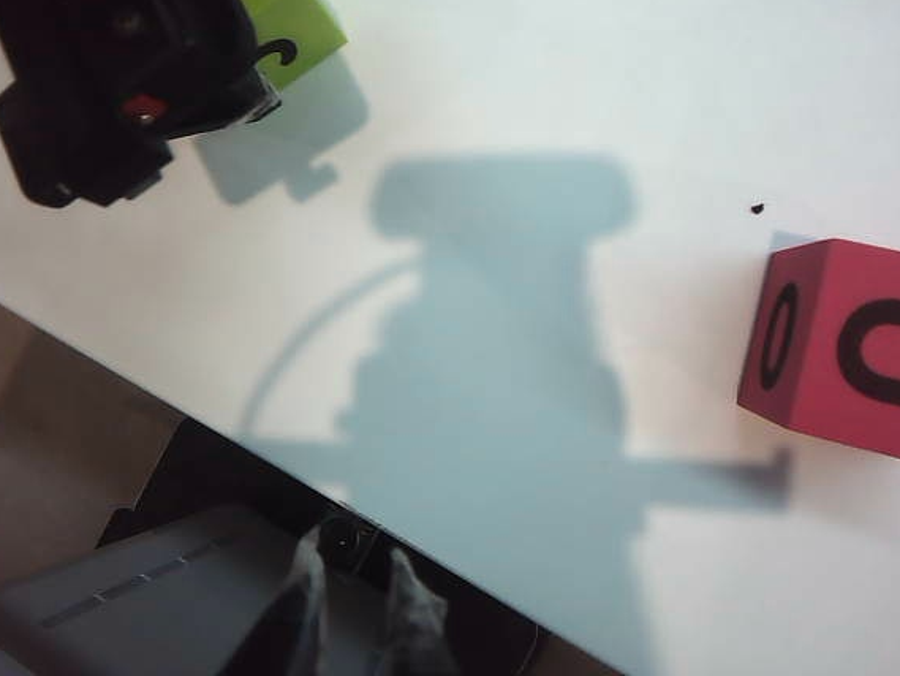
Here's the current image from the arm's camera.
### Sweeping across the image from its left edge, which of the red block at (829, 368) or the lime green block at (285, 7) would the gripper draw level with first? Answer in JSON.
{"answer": "the lime green block"}

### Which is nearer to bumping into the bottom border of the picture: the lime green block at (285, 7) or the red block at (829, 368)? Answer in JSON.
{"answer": "the red block"}

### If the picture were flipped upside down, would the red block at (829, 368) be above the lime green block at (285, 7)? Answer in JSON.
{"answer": "yes"}

